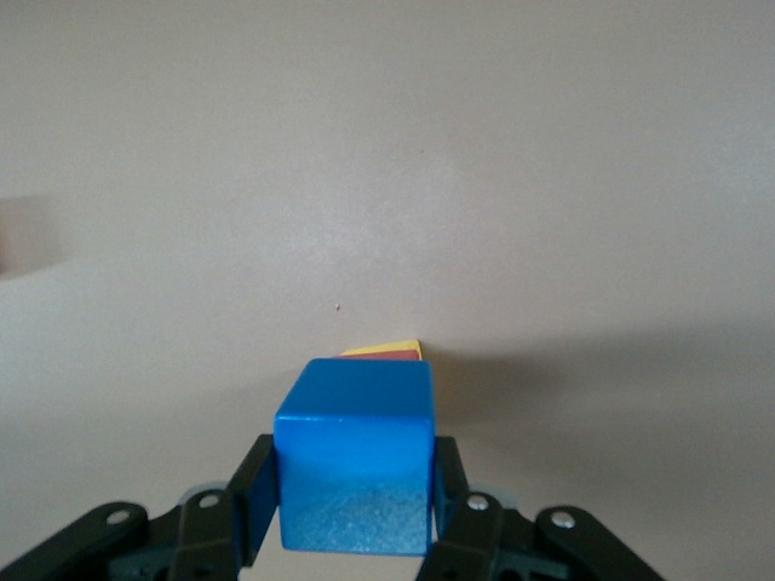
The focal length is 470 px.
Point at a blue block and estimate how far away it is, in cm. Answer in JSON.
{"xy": [354, 423], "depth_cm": 14.2}
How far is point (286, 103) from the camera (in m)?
0.311
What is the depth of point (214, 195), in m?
0.318
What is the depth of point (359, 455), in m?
0.143
